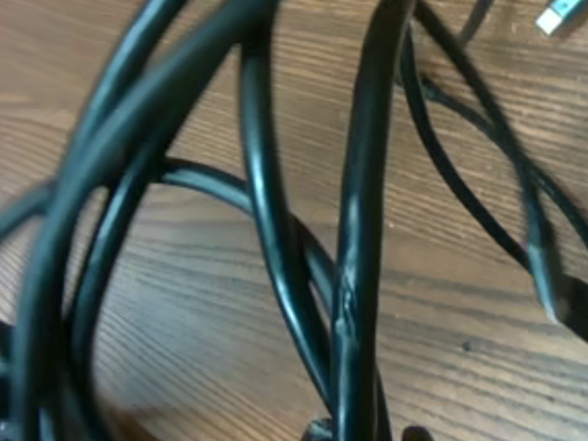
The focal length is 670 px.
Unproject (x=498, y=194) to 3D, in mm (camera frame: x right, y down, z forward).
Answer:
(84, -11, 267)

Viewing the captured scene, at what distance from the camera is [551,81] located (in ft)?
0.814

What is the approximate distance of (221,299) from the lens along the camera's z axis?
396 mm

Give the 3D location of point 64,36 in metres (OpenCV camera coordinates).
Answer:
(-0.163, -0.134, 0.510)

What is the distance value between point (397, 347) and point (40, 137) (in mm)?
356

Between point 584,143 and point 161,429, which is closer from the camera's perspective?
point 584,143

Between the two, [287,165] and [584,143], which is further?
[287,165]

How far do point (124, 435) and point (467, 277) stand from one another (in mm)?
294

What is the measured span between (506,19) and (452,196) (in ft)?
0.251

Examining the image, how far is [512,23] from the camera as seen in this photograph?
259 mm

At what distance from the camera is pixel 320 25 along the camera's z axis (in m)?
0.333

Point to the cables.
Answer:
(357, 217)

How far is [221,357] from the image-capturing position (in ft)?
1.305

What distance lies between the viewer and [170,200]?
16.78 inches

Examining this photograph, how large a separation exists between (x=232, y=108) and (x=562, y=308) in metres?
0.218

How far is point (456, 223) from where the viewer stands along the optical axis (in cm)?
28.1

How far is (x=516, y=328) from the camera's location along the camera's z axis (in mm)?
263

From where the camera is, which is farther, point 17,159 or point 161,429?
point 17,159
